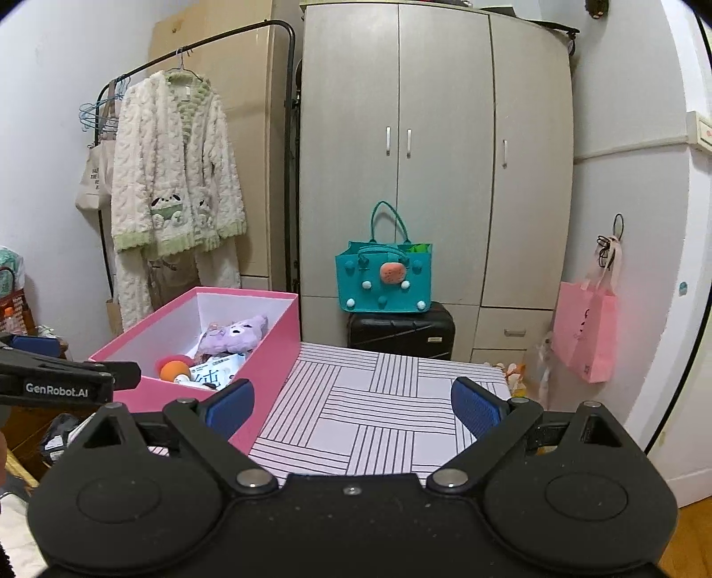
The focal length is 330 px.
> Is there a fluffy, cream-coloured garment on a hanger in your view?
Yes, there is.
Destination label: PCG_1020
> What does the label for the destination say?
The destination label says PCG_1020.
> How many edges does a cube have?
Twelve edges
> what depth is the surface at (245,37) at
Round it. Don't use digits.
one hundred two centimetres
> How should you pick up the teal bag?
Grip it by its looped handles and lift it slowly so that nothing inside spills out.
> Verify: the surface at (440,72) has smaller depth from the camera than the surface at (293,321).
nope
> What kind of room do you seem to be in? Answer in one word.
Bedroom
